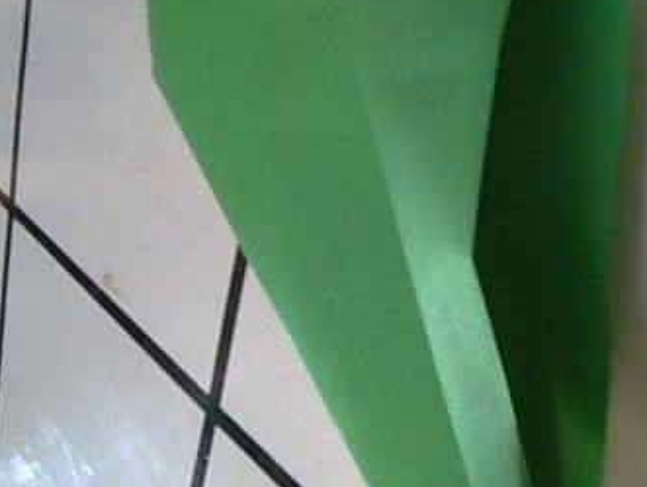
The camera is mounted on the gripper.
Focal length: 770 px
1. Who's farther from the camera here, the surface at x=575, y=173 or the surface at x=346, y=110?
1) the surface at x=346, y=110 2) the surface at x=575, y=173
1
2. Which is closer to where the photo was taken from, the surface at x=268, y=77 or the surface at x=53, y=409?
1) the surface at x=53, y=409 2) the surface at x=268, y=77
2
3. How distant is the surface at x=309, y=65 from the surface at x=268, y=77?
10 millimetres
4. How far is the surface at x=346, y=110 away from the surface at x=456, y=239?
25 millimetres
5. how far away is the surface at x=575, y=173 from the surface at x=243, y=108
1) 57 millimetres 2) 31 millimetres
1
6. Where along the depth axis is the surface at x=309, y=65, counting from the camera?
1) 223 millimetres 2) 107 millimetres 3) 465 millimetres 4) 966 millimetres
2
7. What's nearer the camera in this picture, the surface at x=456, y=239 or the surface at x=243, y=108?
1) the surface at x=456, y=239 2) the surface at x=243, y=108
1
